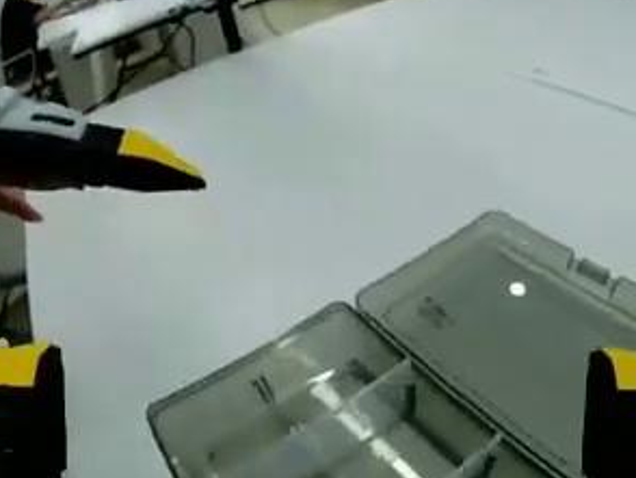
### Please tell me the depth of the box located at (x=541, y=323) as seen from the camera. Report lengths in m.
That's 0.218 m.

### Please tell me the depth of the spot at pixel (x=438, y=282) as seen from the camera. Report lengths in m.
That's 0.252 m.

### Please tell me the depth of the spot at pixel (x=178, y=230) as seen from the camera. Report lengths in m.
That's 0.383 m.

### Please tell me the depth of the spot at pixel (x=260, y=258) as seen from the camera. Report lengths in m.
That's 0.338 m.

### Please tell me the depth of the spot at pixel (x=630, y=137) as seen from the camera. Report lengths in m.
That's 0.350 m.

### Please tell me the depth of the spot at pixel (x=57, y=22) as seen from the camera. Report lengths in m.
That's 2.276 m.

